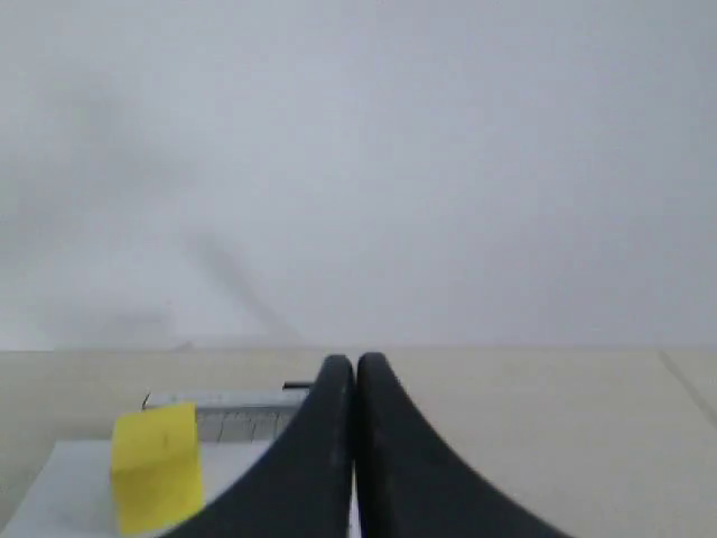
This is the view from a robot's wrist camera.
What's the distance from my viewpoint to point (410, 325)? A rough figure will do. Roughly 0.68 meters
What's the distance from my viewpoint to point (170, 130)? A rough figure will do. Roughly 0.58 meters
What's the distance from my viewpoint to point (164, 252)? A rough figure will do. Roughly 0.64 meters
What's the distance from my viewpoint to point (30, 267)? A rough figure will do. Roughly 0.65 meters
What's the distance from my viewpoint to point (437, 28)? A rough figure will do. Roughly 0.53 meters
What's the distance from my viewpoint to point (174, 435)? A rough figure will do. Roughly 0.43 meters
